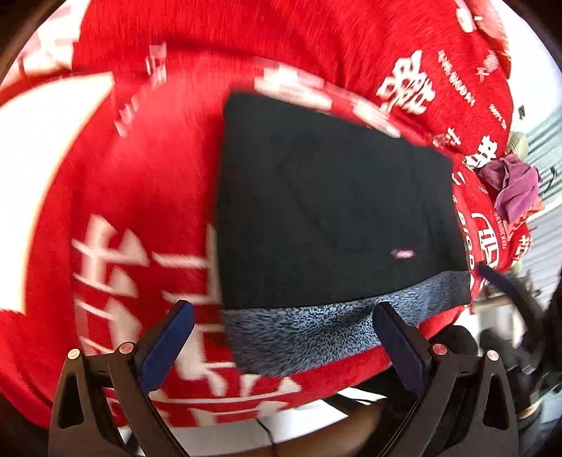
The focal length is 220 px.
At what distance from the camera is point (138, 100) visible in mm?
217

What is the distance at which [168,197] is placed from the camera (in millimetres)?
163

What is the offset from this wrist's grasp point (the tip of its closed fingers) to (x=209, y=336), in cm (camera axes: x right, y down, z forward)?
(-5.2, 3.5, 0.7)

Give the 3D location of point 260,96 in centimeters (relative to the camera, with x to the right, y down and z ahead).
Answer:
(-1.9, -12.4, 15.8)

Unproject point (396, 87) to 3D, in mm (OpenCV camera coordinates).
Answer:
(277, -369, 374)

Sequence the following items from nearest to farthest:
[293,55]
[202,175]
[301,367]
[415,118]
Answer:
[301,367] < [202,175] < [293,55] < [415,118]

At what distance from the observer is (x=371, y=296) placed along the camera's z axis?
119mm

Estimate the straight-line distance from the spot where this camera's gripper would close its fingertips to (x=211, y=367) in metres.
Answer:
0.079

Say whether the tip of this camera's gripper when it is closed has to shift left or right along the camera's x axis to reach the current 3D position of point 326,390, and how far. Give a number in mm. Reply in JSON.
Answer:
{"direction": "right", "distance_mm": 44}

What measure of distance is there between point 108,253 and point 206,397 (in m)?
0.137

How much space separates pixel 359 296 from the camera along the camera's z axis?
11.7 centimetres

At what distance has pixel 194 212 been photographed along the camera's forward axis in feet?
0.536

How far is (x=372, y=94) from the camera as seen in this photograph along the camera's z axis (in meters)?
0.406

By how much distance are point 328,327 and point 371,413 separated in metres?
0.325

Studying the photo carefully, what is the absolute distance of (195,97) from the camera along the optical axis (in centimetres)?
22.8

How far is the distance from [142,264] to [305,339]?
0.415ft

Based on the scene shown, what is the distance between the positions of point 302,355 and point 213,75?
1.245 feet

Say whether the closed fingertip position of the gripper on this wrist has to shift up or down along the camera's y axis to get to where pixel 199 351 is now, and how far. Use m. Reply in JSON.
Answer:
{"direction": "down", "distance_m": 0.046}

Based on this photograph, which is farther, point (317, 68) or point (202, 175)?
point (317, 68)

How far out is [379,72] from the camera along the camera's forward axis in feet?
1.121

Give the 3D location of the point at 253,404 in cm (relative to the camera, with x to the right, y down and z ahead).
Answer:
(-2.5, 14.3, 14.7)

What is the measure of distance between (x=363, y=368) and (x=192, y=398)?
167 millimetres

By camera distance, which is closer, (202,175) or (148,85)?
(202,175)

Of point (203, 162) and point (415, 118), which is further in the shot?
point (415, 118)

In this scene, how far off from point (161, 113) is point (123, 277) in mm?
204

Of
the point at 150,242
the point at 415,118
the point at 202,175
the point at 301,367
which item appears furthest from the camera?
the point at 415,118

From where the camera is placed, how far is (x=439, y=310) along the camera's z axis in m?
0.148
